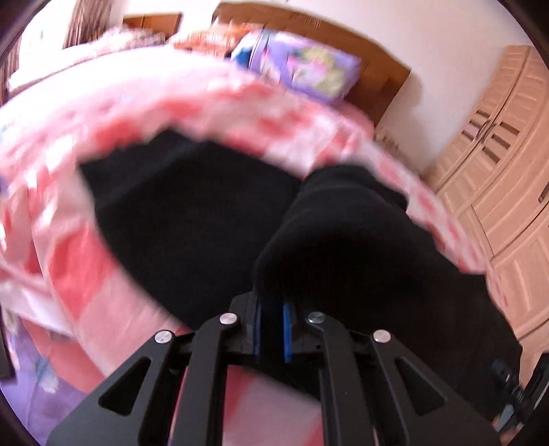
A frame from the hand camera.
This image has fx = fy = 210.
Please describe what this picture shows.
A dark gripper is positioned over a rumpled black garment lying on a bed with a red and white patterned cover, with pillows and wooden cabinets in the background.
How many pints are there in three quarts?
Six pints
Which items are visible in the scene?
Bed, patterned cover, black garment, pillows, wooden headboard, cabinet doors, gripper
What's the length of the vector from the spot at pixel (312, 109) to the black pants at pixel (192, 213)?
0.464 m.
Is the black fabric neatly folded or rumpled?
Rumpled
